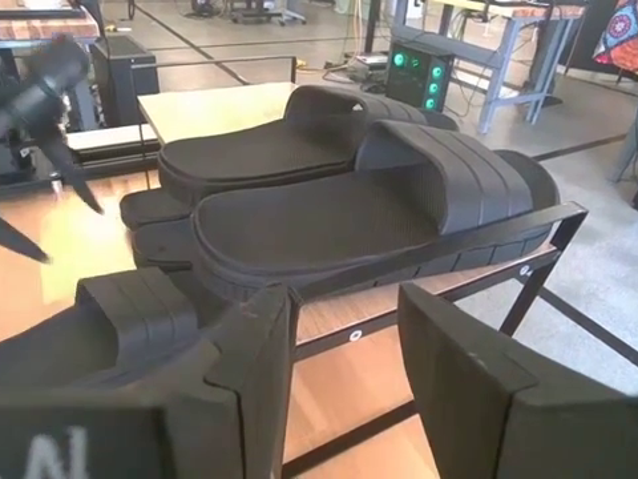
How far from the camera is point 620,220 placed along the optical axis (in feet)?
8.391

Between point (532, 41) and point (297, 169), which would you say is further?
point (532, 41)

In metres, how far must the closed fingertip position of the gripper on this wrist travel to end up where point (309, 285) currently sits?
0.090

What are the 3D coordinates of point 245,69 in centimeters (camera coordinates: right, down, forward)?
(-66.3, -151.5, 381.7)

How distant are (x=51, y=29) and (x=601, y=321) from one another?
2.455 meters

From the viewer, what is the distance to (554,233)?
28.9 centimetres

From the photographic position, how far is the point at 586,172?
121.80 inches

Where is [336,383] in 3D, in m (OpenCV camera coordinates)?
(0.015, 0.123, 0.369)

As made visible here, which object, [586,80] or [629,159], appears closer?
[629,159]

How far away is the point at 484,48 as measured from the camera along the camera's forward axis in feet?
10.936

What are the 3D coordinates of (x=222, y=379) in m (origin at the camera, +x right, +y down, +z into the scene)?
(-0.014, 0.020, 0.061)

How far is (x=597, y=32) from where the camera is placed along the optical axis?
500.5 centimetres

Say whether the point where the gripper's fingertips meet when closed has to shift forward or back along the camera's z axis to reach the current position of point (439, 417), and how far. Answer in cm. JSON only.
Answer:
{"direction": "back", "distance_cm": 2.7}

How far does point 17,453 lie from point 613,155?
412.7 centimetres

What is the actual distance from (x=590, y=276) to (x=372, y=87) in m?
2.490

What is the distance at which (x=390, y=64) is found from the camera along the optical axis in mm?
3668

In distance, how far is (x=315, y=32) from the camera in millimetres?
5069

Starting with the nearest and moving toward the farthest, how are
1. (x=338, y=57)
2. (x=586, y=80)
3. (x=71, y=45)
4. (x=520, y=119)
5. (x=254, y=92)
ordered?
(x=71, y=45), (x=254, y=92), (x=520, y=119), (x=338, y=57), (x=586, y=80)

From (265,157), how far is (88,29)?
5.582 feet

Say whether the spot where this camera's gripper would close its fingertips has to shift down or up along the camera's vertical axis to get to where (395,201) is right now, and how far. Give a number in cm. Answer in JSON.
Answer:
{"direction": "up", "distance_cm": 4.2}

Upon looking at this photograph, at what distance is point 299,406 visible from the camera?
1.142 ft

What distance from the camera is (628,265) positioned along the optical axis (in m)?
2.188

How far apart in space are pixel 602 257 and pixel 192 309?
241.7 centimetres

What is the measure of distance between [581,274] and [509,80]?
2386mm

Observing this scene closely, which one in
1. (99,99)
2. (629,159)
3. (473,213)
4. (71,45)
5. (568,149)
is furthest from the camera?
(568,149)

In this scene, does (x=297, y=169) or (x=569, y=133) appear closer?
(x=297, y=169)

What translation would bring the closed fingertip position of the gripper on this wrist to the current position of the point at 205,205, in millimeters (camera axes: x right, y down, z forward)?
(-70, -37, 129)
